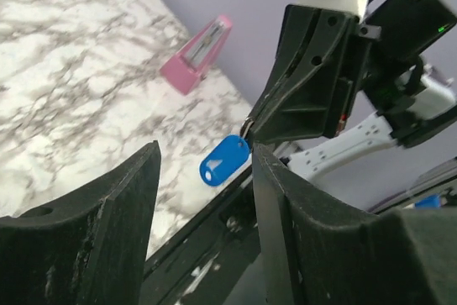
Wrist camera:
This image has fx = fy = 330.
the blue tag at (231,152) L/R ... right
